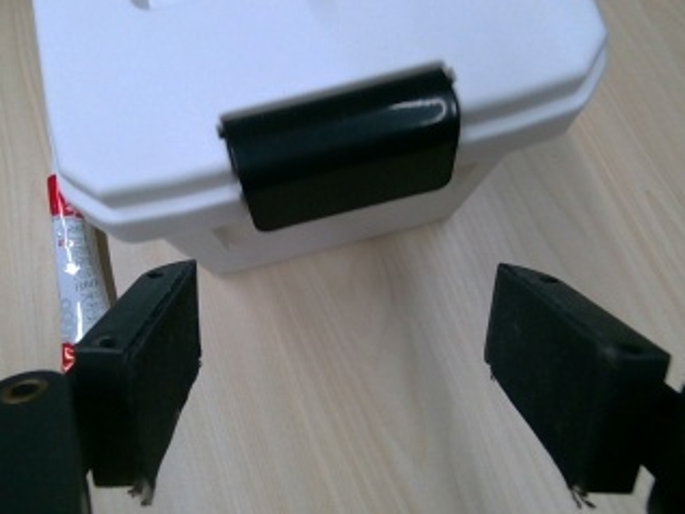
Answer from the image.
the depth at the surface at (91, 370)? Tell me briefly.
About 0.063 meters from the camera.

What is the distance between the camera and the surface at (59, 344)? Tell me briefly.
Estimated at 0.257 meters.

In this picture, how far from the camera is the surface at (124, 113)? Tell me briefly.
Roughly 0.134 meters from the viewpoint.

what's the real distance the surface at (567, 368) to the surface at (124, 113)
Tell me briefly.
Around 0.130 meters.

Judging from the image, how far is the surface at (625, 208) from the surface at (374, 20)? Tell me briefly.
About 0.221 meters, straight-line.

